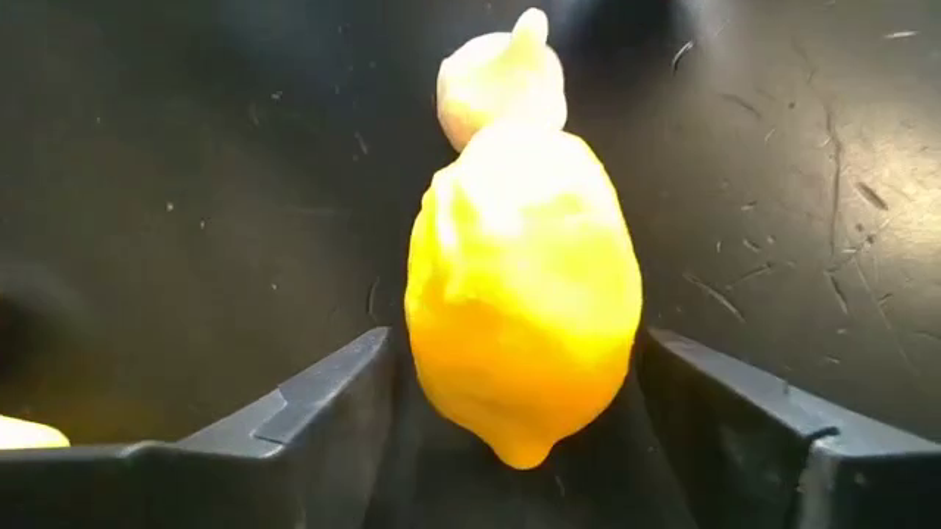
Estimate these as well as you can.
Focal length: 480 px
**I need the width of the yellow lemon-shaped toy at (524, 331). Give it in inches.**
1.8

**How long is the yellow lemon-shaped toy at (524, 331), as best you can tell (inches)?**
2.7

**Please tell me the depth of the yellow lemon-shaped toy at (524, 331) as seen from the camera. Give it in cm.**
8.0

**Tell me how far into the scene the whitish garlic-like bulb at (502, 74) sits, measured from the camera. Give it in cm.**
11.9

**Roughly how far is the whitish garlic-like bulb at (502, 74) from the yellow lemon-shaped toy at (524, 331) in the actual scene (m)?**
0.070

